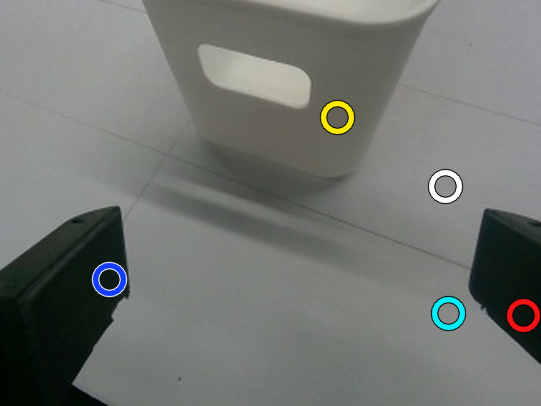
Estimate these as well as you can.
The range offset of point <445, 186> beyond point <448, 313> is 2.6 centimetres.
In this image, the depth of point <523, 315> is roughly 8.2 centimetres.
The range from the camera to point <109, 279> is 8.2 centimetres.
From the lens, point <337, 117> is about 13.2 centimetres away.
